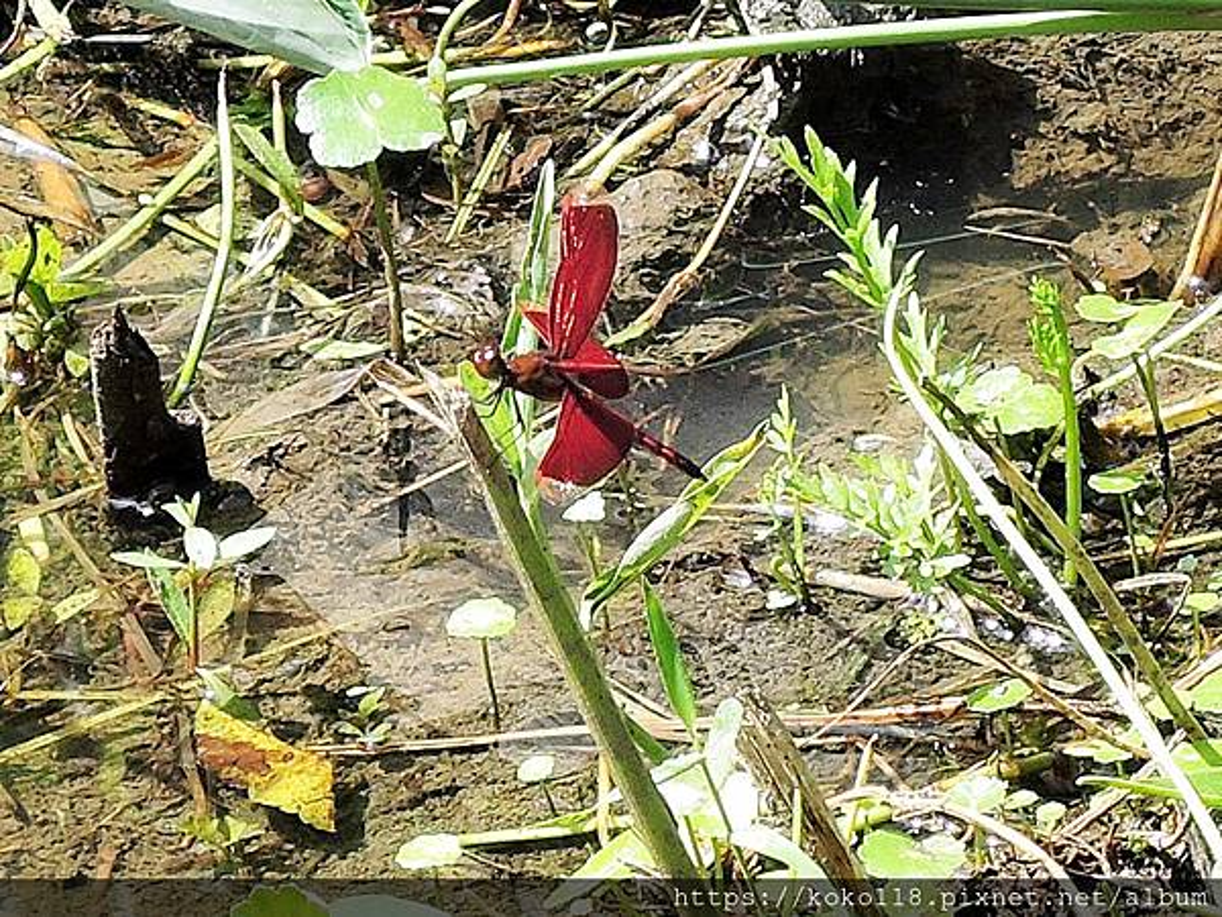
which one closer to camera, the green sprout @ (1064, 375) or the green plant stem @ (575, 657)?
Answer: Closer: the green plant stem
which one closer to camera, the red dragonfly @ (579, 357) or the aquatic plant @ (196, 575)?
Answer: Closer: the red dragonfly
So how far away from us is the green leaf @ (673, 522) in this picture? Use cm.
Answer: It's about 41.2 cm away.
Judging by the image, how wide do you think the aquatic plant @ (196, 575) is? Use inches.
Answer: Just about 1.0 in.
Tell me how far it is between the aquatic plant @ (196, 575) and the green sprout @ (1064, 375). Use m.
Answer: Close to 0.178 m.
